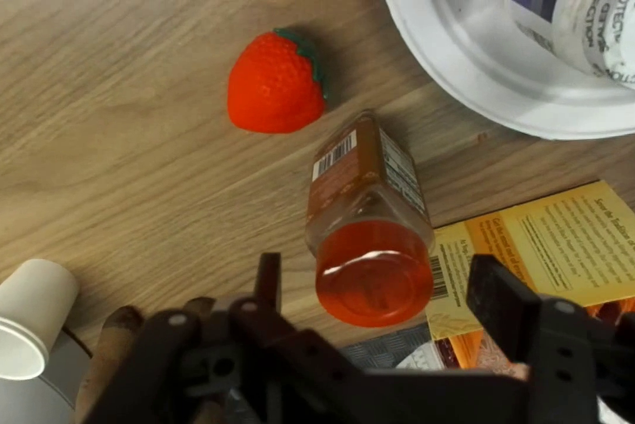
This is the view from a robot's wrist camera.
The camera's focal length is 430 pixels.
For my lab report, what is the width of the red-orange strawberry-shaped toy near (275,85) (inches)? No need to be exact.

2 inches

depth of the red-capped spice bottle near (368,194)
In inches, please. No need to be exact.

7 inches

